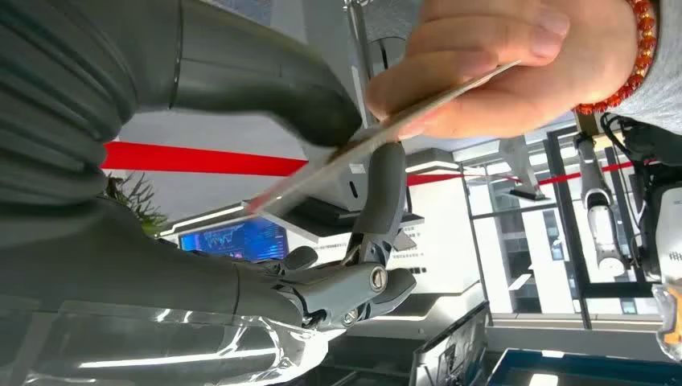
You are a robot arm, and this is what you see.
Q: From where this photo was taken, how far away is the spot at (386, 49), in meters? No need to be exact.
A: ~1.50 m
